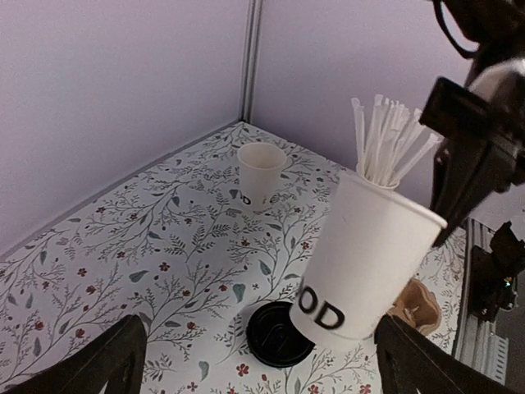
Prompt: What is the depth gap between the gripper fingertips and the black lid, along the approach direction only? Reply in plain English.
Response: Approx. 5.9 in.

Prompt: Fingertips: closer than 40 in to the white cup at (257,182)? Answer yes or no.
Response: Yes

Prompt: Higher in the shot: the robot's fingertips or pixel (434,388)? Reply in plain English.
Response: The robot's fingertips are higher in the shot.

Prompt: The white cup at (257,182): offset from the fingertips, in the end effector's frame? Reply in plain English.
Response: It's 0.2 in left, 4.1 in down and 15.0 in forward.

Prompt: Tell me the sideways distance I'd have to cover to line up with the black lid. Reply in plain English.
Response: Best guess: 0.8 in right.

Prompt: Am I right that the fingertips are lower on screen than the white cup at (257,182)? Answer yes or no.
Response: Yes.

